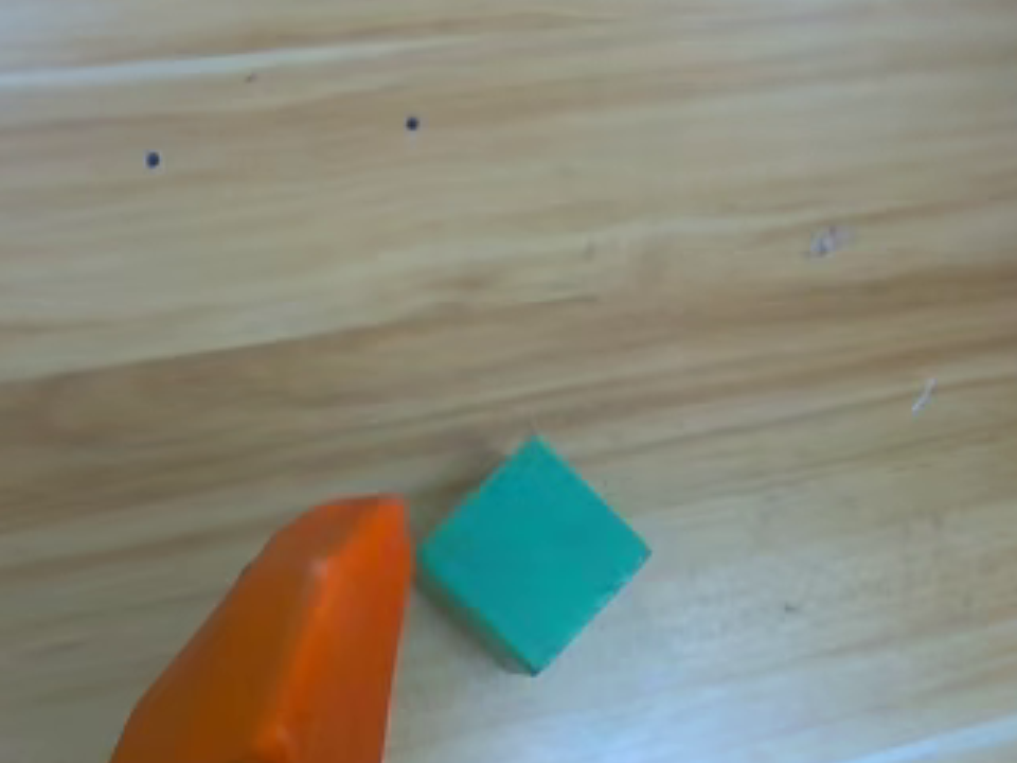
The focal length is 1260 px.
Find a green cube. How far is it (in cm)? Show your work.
Location: (529, 551)
Edge pixels: (465, 621), (595, 491)
Size in the image = sqrt((595 - 465)**2 + (621 - 491)**2) = 184 px
Actual size ~ 4.2 cm
Depth = focal length * actual size / size in the image = 1260 * 4.2 / 184 = 28.8 cm
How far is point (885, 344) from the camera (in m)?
0.366
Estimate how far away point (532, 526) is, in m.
0.289
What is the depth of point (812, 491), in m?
0.353
